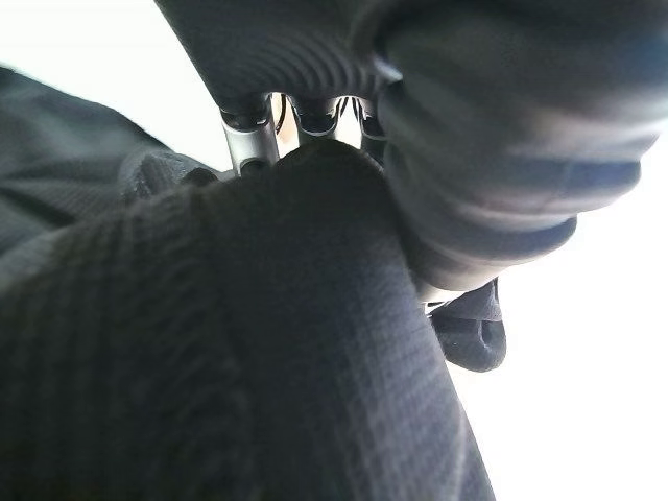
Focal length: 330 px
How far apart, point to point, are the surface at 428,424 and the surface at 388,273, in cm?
3.5 centimetres.
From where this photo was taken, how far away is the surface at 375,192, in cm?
9.1 centimetres.
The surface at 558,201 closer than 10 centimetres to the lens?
Yes.
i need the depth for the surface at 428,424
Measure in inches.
2.8 inches.
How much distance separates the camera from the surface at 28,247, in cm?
6.2 centimetres.
